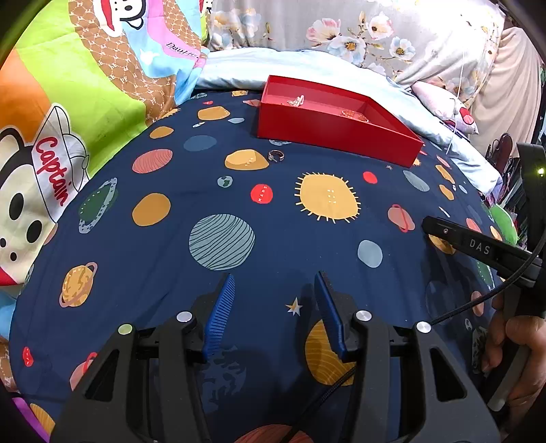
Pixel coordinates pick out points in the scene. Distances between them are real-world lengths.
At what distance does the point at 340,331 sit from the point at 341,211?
13.1cm

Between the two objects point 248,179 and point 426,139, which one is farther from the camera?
point 426,139

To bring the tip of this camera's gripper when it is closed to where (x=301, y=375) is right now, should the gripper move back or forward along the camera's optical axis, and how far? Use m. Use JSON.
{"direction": "back", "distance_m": 0.038}

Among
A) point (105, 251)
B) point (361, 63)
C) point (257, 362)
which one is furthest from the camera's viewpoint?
point (361, 63)

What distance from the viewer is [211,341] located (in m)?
0.070

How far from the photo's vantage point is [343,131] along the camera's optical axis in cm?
23.8

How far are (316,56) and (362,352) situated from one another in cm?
126.1

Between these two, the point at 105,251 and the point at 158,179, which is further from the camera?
the point at 158,179

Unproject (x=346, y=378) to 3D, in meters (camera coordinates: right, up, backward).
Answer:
(0.043, -0.092, -0.092)

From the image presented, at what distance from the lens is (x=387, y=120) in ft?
1.081

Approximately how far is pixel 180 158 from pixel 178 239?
0.110m

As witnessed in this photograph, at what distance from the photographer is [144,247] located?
13.1 centimetres

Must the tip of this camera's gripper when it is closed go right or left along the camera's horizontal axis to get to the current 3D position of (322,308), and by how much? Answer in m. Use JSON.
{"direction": "right", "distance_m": 0.025}

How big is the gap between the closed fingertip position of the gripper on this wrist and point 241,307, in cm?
2.9

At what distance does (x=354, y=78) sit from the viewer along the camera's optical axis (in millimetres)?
746

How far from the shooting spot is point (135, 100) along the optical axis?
0.234m

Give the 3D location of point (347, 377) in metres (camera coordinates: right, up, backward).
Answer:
(0.043, -0.092, -0.092)

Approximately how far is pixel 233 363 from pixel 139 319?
0.062 meters

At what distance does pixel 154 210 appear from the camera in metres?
0.154

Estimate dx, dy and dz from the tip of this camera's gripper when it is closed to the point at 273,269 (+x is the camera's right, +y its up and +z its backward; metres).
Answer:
(0.000, 0.003, -0.007)

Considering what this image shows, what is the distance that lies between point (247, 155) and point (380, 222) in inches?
6.11

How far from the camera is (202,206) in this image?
0.165 metres

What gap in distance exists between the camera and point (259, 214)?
6.62 inches

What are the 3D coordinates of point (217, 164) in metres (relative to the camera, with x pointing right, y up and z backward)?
(-0.057, 0.059, -0.206)

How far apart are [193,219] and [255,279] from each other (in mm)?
68

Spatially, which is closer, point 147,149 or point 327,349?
point 327,349

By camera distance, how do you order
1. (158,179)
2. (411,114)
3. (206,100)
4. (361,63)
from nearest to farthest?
1. (158,179)
2. (206,100)
3. (411,114)
4. (361,63)
